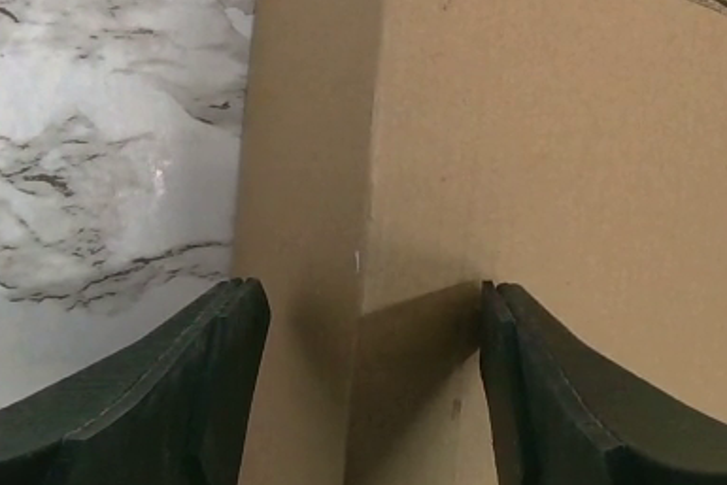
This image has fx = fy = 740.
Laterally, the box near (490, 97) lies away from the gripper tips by 1.0 inches to the right.
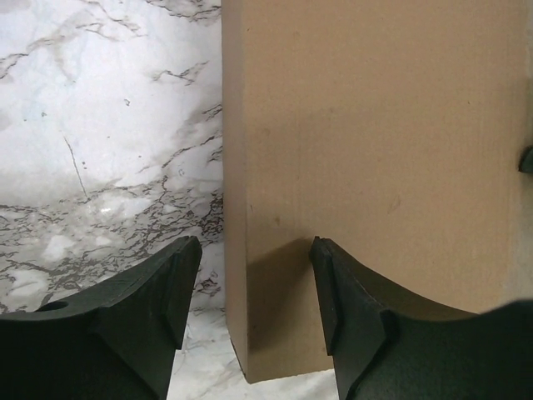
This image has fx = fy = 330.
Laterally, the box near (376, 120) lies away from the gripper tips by 2.3 inches to the right.
